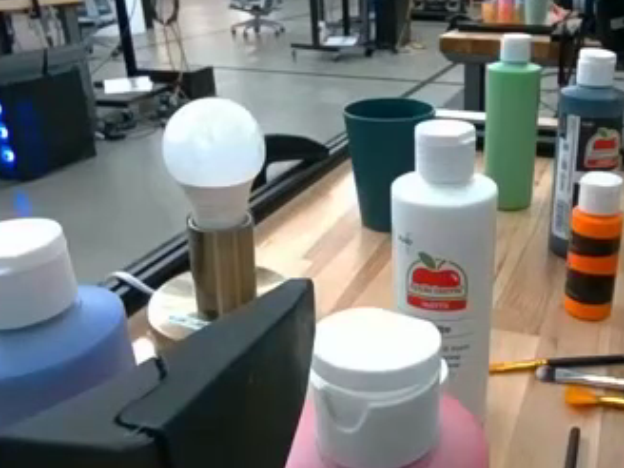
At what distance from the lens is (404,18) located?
4.403 meters

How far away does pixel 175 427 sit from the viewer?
0.218 feet

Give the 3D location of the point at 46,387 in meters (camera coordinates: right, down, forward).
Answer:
(-0.076, 0.045, 0.199)

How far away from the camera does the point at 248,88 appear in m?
3.686

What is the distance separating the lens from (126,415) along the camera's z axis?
0.069 m

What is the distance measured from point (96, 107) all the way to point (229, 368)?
3563 millimetres

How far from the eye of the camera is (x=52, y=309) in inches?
8.02

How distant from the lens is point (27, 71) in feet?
10.566

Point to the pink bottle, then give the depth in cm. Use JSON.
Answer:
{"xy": [381, 436], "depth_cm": 13.4}

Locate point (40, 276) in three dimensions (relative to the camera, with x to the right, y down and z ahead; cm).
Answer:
(-7.7, 1.2, 19.8)

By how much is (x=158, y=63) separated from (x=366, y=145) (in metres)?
3.866

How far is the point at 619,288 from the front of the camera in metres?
0.375

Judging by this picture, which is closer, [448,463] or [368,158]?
[448,463]

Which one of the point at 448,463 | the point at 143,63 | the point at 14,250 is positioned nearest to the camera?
the point at 448,463

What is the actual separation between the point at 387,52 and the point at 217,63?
3.843 ft

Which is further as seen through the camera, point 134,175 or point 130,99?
point 130,99

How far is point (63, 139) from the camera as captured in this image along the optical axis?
10.550 ft

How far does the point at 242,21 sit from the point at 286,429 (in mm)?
5027
